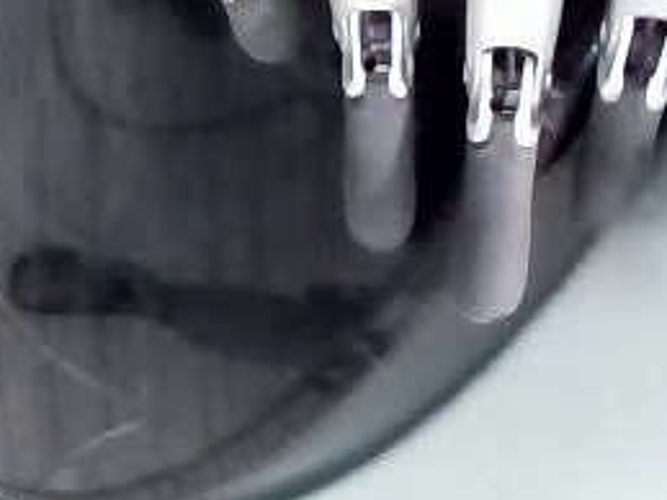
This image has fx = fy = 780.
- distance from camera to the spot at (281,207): 18.6 cm
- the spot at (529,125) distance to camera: 10.9 cm
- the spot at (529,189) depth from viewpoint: 11.2 cm
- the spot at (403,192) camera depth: 14.1 cm
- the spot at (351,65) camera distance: 13.2 cm
